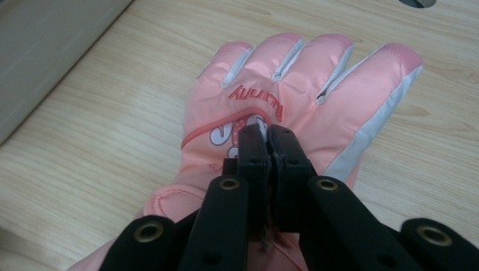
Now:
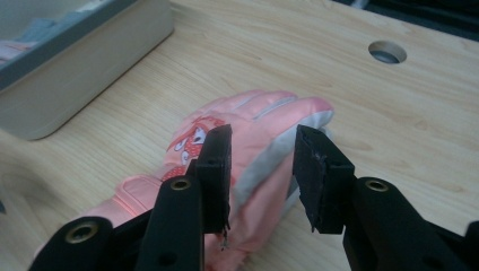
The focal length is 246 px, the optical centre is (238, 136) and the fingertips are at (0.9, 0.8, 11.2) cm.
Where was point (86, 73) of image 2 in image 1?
[35, 50]
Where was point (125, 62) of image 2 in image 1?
[90, 31]
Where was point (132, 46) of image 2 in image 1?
[97, 7]
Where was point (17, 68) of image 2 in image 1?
out of view
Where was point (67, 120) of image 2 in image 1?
[20, 122]
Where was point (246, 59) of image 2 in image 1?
[252, 15]
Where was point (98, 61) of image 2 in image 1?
[51, 30]
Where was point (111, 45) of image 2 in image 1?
[65, 5]
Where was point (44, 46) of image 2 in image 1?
out of view
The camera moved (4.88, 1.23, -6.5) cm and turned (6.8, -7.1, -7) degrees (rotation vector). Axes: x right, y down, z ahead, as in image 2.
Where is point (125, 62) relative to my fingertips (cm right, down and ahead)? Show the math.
Match in image 1: (90, 31)
Lens distortion: small
Corrected for the turn = (90, 31) rotated by (-6.8, 7.1, 7) degrees = (145, 55)
Shift in x = 145 - 125 = 20 px
Pixels from centre = 145 - 238 = -93 px
Depth = (focal length × move right - pixels from centre × move ahead) / shift = (246 × 4.88 - (-93) × (-6.5)) / 20 = (1200.48 - 604.5) / 20 = 595.98 / 20 = 29.8 cm
Right of the camera = (x - centre x) × depth / focal length = (125 - 238) × 29.8 / 246 = -13.7 cm
Down from the camera = (y - centre y) × depth / focal length = (62 - 136) × 29.8 / 246 = -9.0 cm
Offset = (right, down, depth) - fingertips = (-13.7, -9.0, 29.8) - (0.9, 0.8, 11.2) = (-14.6, -9.8, 18.6) cm
If I closed now, would that point be between the fingertips? no
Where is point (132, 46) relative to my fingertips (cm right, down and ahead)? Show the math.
Match in image 1: (97, 7)
Lens distortion: small
Corrected for the turn = (97, 7) rotated by (-6.8, 7.1, 7) degrees = (154, 35)
Shift in x = 154 - 132 = 22 px
Pixels from centre = 154 - 238 = -84 px
Depth = (focal length × move right - pixels from centre × move ahead) / shift = (246 × 4.88 - (-84) × (-6.5)) / 22 = (1200.48 - 546) / 22 = 654.48 / 22 = 29.7 cm
Right of the camera = (x - centre x) × depth / focal length = (132 - 238) × 29.7 / 246 = -12.8 cm
Down from the camera = (y - centre y) × depth / focal length = (46 - 136) × 29.7 / 246 = -10.9 cm
Offset = (right, down, depth) - fingertips = (-12.8, -10.9, 29.7) - (0.9, 0.8, 11.2) = (-13.7, -11.7, 18.5) cm
If I closed now, would that point be between the fingertips? no
